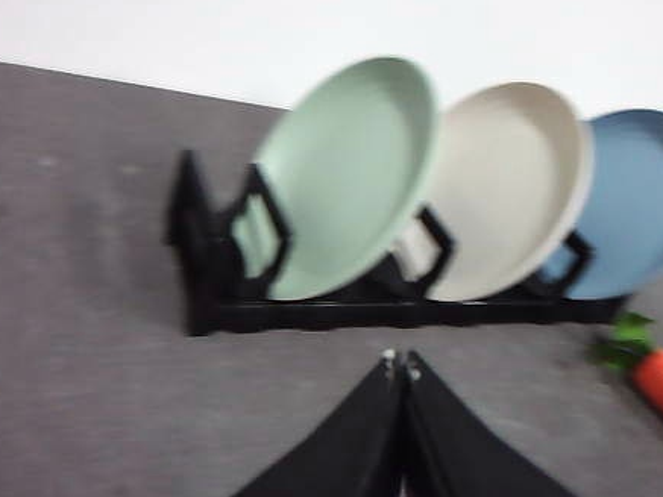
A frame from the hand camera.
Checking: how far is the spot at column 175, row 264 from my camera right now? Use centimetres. 53.4 cm.
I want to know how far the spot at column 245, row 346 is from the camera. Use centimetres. 47.9 cm.
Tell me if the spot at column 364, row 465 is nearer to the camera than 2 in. No.
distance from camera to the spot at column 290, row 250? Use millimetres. 482 mm.
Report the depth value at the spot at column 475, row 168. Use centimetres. 59.5 cm.
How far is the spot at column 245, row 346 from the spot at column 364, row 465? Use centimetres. 39.7 cm.
